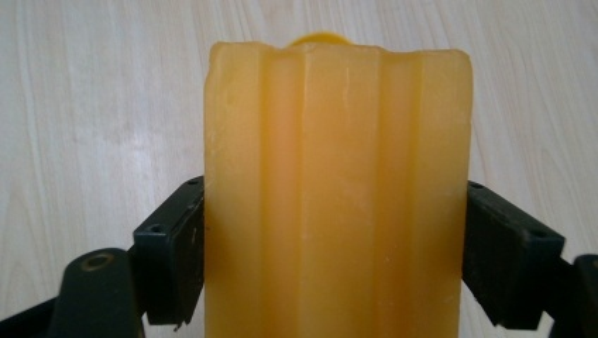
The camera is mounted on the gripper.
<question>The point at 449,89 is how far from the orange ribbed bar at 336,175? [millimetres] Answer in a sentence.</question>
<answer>The distance of the orange ribbed bar at 336,175 from the point at 449,89 is about 35 mm.</answer>
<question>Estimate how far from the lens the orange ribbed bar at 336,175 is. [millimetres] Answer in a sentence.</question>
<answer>The distance between the camera and the orange ribbed bar at 336,175 comes out to 73 mm.</answer>
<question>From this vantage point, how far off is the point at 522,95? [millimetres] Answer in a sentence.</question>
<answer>Judging by eye, the point at 522,95 is 230 mm from the camera.</answer>
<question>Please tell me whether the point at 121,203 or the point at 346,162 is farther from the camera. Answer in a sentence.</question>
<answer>Between the point at 121,203 and the point at 346,162, the one lying at greater depth is the point at 121,203.</answer>
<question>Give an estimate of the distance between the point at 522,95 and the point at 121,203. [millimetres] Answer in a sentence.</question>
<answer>The point at 522,95 and the point at 121,203 sit about 293 mm from each other.</answer>
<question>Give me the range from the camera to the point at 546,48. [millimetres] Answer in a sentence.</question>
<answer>From where the picture was taken, the point at 546,48 is about 238 mm away.</answer>
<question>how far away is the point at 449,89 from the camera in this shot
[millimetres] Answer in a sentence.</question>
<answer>Along the camera's viewing axis, the point at 449,89 is 75 mm out.</answer>
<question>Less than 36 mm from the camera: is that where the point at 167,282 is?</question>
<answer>no</answer>
